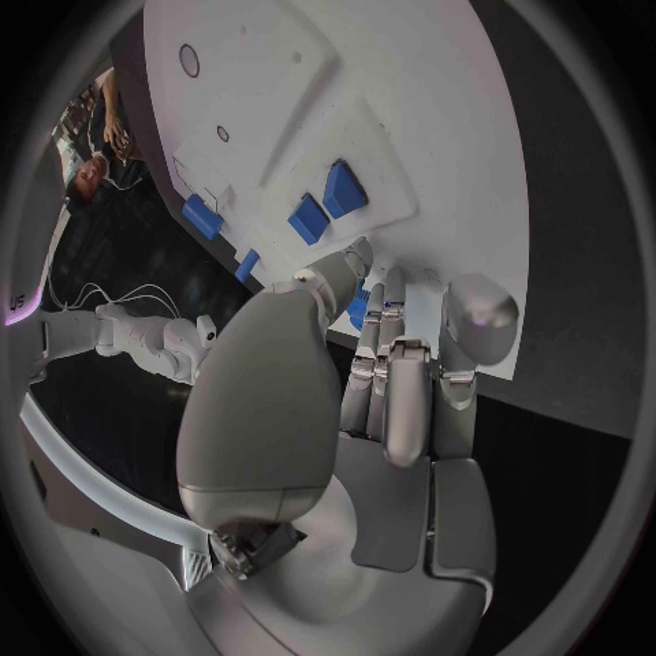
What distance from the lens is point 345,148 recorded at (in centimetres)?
7.1

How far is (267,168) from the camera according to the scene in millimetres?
110

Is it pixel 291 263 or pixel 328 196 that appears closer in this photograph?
pixel 328 196

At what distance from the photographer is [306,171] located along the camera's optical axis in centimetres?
9.3

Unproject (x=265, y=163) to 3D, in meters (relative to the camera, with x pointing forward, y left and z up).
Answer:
(0.103, 0.044, 0.090)

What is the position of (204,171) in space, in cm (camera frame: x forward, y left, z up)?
(13.7, 12.7, 12.8)

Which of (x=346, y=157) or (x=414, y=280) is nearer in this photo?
(x=346, y=157)

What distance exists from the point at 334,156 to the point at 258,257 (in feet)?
0.635

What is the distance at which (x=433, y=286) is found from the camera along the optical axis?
120 millimetres

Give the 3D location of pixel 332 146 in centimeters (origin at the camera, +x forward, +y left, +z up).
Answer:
(7.3, -0.1, 7.0)

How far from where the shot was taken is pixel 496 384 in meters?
0.159

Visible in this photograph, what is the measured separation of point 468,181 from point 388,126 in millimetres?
39

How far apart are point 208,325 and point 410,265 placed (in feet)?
1.370

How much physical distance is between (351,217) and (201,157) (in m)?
0.166

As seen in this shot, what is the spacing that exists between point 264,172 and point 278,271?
152 millimetres

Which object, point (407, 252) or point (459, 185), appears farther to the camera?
point (407, 252)

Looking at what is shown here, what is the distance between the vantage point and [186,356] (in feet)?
1.106

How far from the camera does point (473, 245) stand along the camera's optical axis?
77mm

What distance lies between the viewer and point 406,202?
7.9 cm

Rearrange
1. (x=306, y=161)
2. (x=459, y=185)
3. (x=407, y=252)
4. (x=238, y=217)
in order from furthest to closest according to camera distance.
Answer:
(x=238, y=217) → (x=407, y=252) → (x=306, y=161) → (x=459, y=185)

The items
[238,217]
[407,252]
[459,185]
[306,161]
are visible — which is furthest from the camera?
[238,217]

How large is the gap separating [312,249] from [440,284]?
0.113m

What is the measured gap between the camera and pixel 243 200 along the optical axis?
0.557 feet
